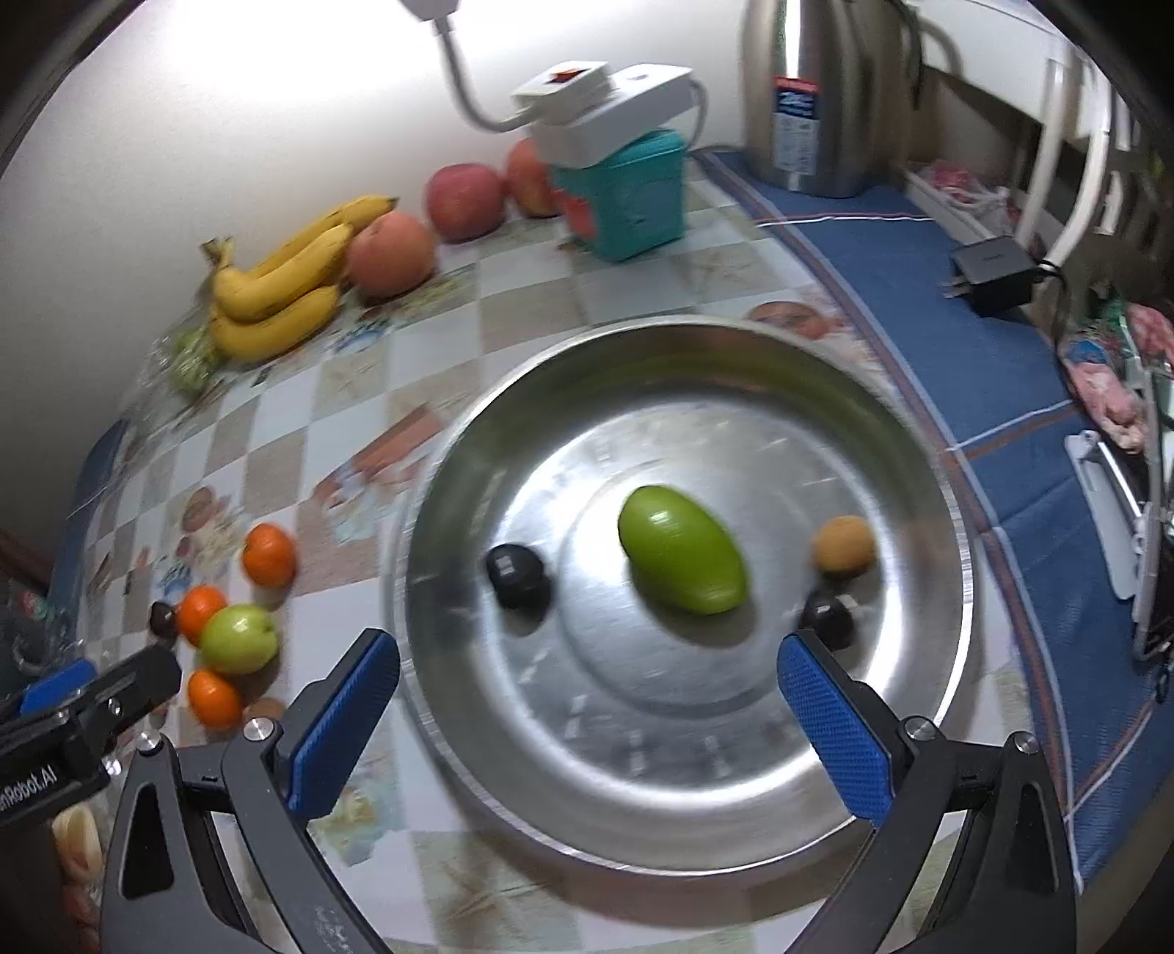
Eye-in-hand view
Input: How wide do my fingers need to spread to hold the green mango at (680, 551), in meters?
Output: 0.038
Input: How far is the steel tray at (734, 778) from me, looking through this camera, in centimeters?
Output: 13.9
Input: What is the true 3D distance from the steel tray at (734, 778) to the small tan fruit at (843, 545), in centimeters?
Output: 9.8
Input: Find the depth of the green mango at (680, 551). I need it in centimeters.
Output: 15.4
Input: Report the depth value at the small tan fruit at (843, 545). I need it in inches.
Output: 6.0
